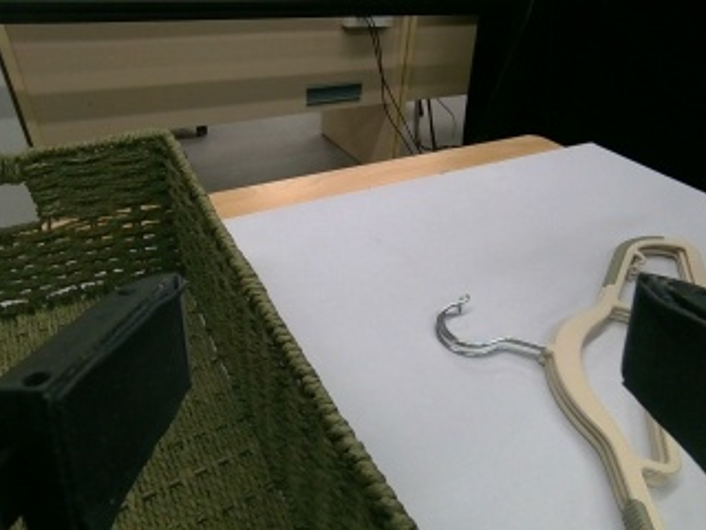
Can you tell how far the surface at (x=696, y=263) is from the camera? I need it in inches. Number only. 18
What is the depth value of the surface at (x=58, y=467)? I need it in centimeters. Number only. 6
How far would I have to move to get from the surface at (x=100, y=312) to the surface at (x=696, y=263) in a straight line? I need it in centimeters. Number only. 52
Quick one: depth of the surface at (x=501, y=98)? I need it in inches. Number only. 59
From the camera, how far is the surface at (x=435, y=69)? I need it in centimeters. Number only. 173
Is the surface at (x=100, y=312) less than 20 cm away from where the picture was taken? Yes
